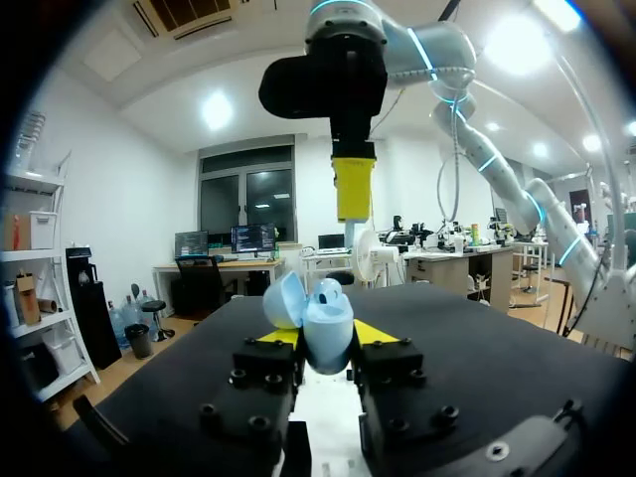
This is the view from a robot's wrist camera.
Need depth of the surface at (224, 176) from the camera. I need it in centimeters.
around 286.1 cm
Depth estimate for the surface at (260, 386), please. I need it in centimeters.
around 6.2 cm
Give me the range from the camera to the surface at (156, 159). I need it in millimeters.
around 1933 mm
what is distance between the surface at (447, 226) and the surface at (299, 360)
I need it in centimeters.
around 270.4 cm
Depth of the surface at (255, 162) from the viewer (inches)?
around 112.8 in
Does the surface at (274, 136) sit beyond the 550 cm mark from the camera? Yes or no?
no
